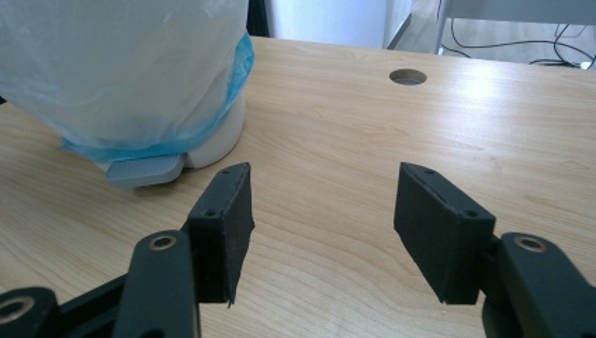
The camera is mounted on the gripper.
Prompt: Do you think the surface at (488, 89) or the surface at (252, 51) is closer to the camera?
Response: The surface at (252, 51).

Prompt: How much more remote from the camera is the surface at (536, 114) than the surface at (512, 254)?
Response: 11 inches.

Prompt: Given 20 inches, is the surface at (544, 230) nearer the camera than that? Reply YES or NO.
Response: YES.

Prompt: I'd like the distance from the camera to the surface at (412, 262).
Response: 9 inches.

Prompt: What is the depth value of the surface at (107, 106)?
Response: 9 inches.

